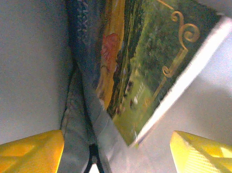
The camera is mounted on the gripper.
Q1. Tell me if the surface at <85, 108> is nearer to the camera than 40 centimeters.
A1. yep

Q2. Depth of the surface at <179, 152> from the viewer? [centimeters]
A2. 8.2 centimeters

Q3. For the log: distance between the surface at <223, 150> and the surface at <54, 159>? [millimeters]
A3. 90 millimeters

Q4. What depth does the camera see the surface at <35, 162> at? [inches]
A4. 2.5 inches

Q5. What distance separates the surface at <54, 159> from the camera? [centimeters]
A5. 8.2 centimeters

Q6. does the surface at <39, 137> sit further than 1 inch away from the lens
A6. yep

